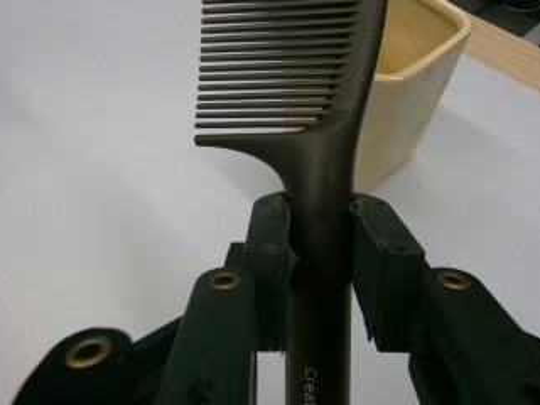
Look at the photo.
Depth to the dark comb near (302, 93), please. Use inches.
Its depth is about 3.0 inches.
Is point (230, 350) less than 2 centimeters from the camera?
nope
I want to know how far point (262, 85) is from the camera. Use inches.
Around 3.0 inches.
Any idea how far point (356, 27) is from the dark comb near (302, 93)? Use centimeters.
Straight line: 1.7 centimeters.
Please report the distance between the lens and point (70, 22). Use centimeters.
The camera is 37.8 centimeters from point (70, 22).
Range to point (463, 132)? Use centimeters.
Somewhere near 28.8 centimeters.
